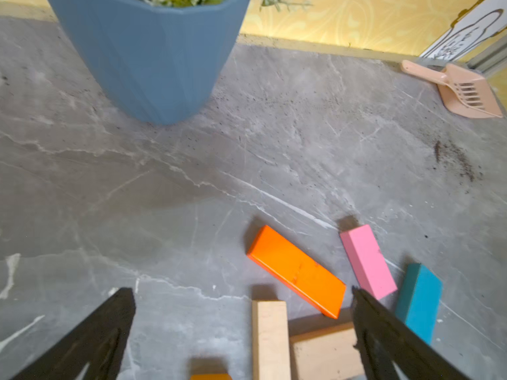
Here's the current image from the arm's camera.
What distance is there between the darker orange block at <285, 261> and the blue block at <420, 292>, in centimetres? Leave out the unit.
14.5
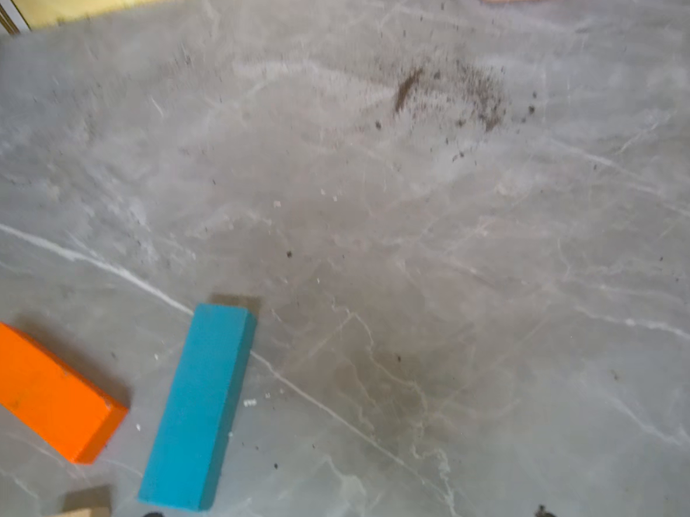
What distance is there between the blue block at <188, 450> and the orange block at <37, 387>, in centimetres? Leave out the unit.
9.1
